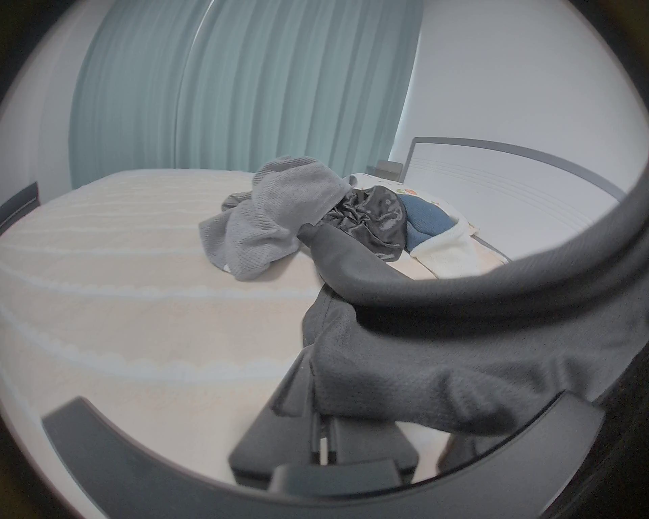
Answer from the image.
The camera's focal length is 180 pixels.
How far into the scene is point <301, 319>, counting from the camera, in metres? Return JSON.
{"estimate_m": 0.149}
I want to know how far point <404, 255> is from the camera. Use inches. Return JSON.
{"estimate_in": 12.1}
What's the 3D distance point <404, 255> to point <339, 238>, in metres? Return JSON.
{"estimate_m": 0.189}
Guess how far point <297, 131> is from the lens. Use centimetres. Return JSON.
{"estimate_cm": 108.2}
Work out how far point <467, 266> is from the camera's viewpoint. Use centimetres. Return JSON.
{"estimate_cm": 24.1}
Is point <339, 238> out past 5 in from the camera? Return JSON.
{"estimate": true}
